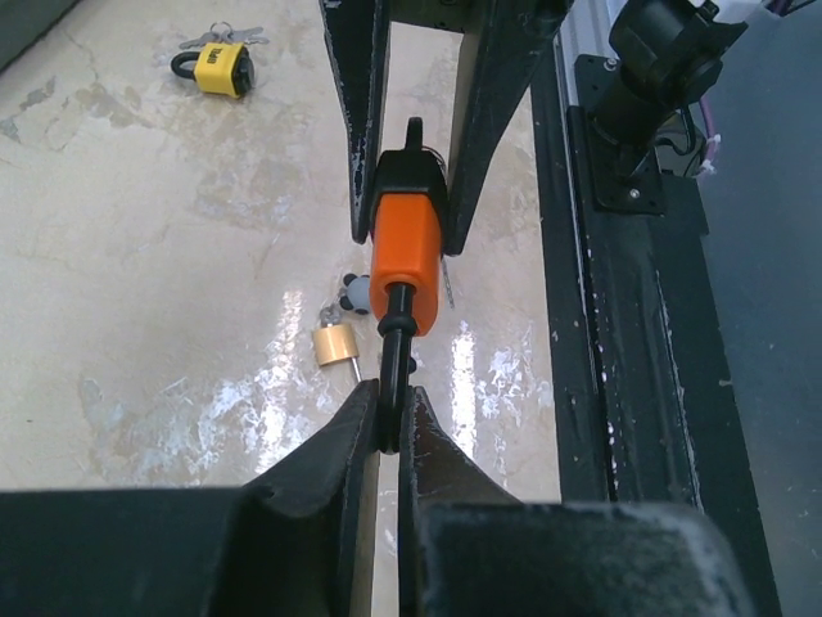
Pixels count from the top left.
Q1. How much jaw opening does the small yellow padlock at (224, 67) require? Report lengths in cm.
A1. 4.5 cm

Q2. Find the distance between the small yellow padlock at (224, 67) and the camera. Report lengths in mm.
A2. 426 mm

